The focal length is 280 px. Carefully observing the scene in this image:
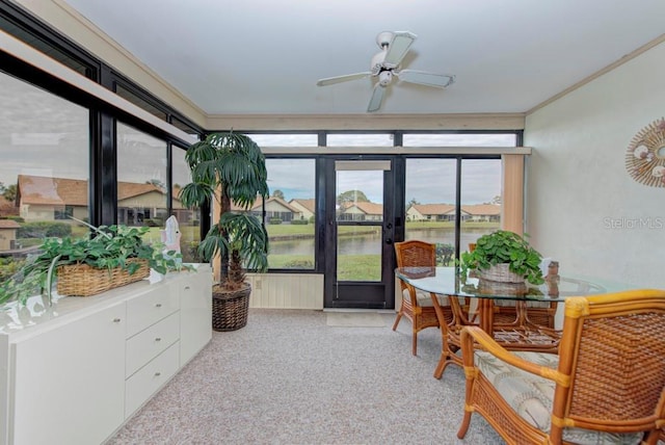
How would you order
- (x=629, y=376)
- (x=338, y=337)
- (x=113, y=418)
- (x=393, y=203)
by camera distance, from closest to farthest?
1. (x=629, y=376)
2. (x=113, y=418)
3. (x=338, y=337)
4. (x=393, y=203)

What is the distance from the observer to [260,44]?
2.27 meters

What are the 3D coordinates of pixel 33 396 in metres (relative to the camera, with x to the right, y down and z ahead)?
(-1.24, 0.72, 1.18)

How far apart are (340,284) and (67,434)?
9.53 feet

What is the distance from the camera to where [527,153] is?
11.8 ft

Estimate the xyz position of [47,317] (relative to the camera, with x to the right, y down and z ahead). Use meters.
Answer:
(-1.31, 0.44, 1.30)

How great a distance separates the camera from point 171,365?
2121mm

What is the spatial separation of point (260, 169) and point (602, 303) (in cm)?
285

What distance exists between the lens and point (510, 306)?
98.7 inches

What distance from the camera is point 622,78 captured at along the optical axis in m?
2.41

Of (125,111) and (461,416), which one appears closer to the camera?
(461,416)

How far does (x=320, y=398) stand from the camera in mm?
1966

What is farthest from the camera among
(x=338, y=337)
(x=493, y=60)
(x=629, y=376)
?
(x=338, y=337)

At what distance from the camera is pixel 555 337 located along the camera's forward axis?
221cm

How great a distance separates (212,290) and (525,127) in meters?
4.38

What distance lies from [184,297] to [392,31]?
2.60m

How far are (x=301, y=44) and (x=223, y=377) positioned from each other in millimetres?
2701

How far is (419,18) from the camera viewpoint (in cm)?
197

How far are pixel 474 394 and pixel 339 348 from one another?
138cm

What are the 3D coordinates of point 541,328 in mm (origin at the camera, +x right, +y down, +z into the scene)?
(1706, 859, 2305)

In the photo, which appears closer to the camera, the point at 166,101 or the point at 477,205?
the point at 166,101

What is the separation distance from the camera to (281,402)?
192 cm

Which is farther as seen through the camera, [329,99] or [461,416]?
[329,99]
